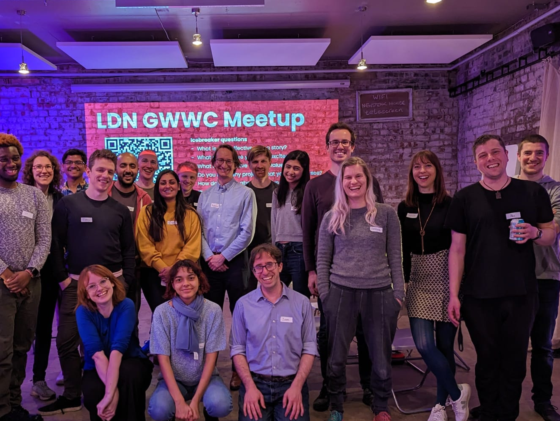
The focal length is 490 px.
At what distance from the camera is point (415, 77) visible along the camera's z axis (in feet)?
27.6

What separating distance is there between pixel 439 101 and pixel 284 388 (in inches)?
272

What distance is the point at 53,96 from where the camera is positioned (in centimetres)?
787

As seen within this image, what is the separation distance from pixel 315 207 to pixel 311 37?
4644 mm

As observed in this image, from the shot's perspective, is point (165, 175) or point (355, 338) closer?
point (165, 175)

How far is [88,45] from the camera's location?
19.8 feet

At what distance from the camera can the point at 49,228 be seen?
2.97 metres

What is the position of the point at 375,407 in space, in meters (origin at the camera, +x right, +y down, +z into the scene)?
(0.56, 1.17, 2.90)

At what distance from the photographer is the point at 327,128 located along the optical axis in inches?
325

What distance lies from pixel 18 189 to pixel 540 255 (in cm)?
317

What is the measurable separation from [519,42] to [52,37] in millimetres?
6091

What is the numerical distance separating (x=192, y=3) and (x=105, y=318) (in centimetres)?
406

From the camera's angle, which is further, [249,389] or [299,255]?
[299,255]

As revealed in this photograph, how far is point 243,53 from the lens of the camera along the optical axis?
6635mm

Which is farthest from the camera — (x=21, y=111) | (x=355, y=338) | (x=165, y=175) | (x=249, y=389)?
(x=21, y=111)

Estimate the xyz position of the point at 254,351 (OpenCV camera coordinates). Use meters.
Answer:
(-0.14, 0.78, 2.67)

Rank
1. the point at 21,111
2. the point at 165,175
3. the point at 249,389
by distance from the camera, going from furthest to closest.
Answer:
the point at 21,111 > the point at 165,175 > the point at 249,389

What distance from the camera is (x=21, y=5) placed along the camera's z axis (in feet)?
17.7

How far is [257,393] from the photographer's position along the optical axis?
8.30 ft

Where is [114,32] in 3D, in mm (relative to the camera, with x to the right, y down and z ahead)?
(-2264, -2425, 6710)

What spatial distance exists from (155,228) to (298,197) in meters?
1.06

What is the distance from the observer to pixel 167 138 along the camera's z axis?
26.2ft
